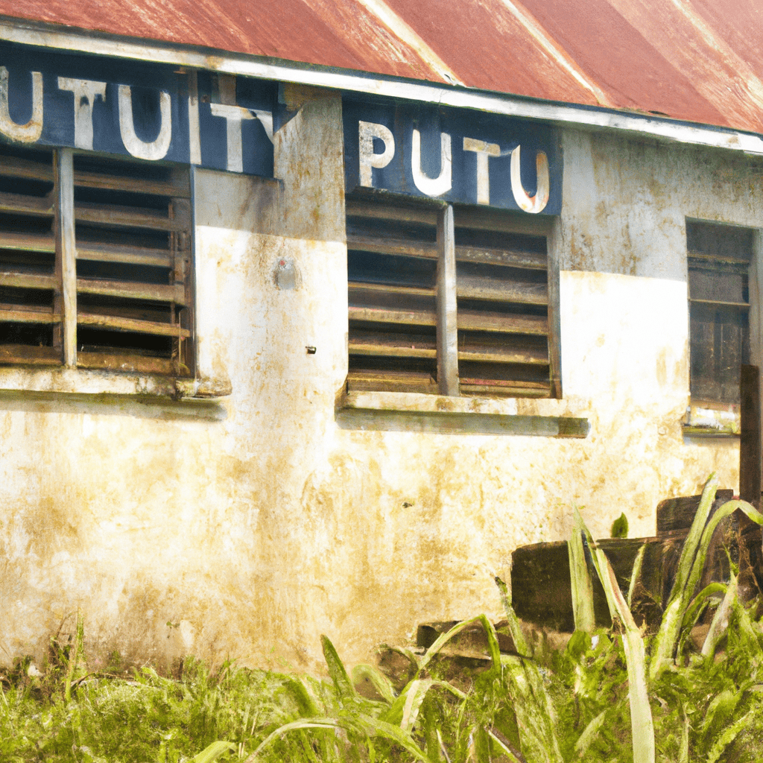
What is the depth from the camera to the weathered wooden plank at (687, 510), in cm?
946.9
